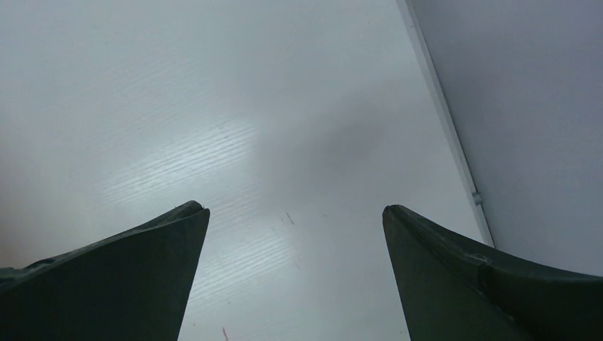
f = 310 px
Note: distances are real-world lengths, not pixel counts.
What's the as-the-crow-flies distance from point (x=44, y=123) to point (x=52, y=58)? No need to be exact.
61 millimeters
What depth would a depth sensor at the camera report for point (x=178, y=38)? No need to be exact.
290 millimeters
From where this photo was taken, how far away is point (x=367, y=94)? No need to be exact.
308 millimeters
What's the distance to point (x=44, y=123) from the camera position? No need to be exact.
290 millimeters
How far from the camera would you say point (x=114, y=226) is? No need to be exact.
306 millimeters
